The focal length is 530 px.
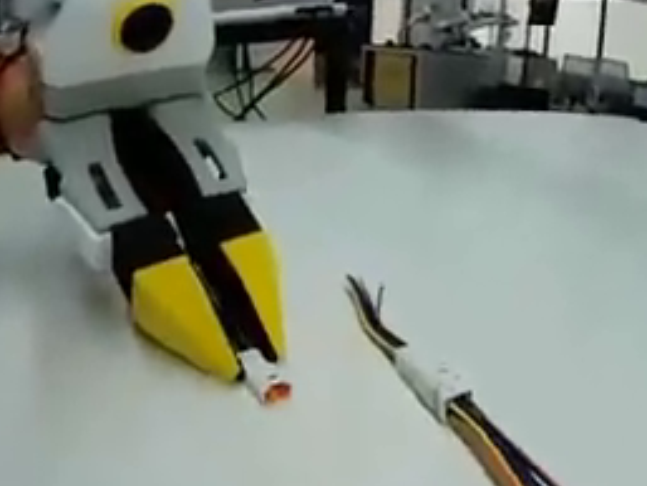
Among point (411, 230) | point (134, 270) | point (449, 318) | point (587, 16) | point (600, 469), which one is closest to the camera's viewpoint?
point (600, 469)

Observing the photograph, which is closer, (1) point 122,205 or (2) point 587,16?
(1) point 122,205

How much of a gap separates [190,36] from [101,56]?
0.126ft

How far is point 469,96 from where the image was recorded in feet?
16.851

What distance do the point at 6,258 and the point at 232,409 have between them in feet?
0.679

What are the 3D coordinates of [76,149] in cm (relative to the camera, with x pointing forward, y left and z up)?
(20.0, 10.1, 4.0)

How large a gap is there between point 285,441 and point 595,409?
108 millimetres

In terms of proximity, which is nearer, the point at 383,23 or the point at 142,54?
the point at 142,54

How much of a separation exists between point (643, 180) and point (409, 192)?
280 mm

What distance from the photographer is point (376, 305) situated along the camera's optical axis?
233 millimetres

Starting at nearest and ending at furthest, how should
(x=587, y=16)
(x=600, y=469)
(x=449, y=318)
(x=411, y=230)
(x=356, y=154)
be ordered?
(x=600, y=469) → (x=449, y=318) → (x=411, y=230) → (x=356, y=154) → (x=587, y=16)

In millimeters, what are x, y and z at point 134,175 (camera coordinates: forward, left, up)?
(217, 80, 30)

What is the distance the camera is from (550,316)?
0.224 m

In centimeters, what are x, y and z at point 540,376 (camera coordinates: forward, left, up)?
(18.2, -8.1, -4.9)

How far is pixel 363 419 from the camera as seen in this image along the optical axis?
0.164 meters

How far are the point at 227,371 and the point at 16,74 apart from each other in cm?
18.3

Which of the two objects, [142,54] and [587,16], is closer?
[142,54]

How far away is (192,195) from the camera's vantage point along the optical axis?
0.213 metres

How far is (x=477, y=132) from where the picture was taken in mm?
658

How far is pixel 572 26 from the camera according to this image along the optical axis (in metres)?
5.434

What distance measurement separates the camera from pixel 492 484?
135 millimetres

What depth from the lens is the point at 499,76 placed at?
515.6cm

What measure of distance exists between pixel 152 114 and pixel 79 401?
126 mm
